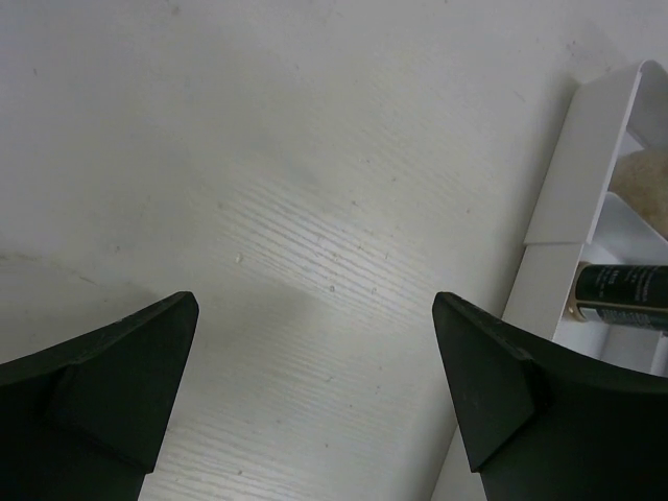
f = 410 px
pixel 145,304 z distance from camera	17.3cm
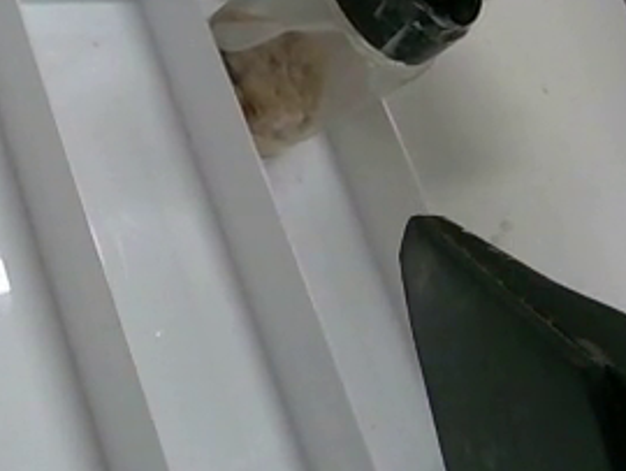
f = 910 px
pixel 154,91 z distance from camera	35.3cm
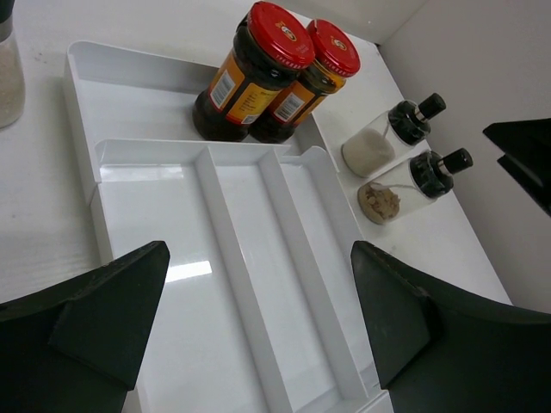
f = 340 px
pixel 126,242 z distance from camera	26.8cm
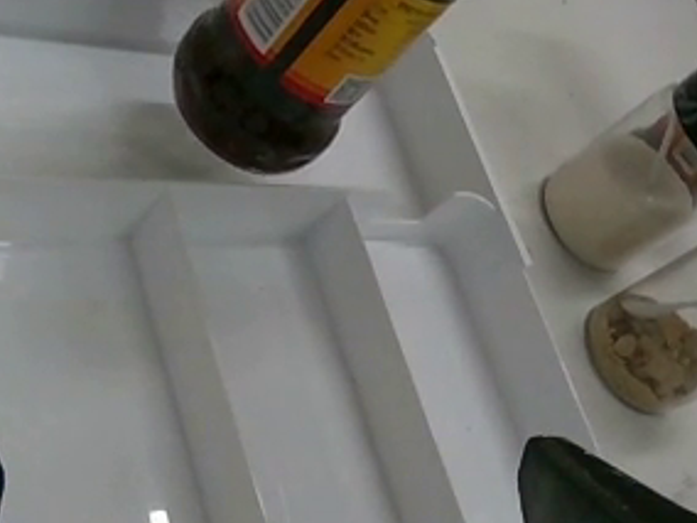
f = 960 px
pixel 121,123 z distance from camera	37.9cm
